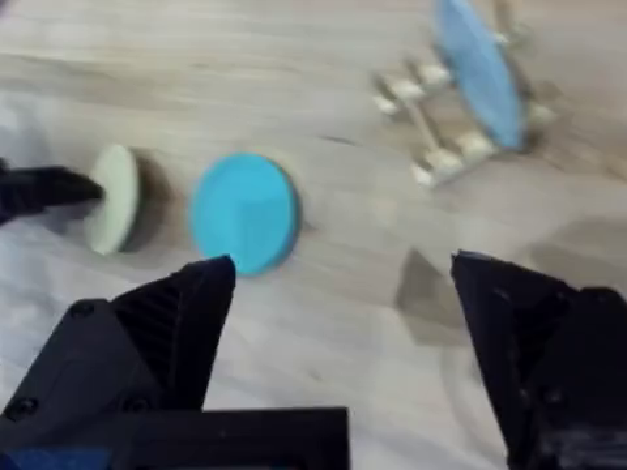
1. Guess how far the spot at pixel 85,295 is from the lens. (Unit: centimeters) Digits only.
55.0
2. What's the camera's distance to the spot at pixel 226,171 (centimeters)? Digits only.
47.4
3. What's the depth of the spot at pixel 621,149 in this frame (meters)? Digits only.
0.340
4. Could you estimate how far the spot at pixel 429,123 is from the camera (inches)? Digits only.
15.4
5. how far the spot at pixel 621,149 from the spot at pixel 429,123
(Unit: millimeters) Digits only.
144
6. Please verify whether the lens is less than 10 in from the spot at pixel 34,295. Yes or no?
No
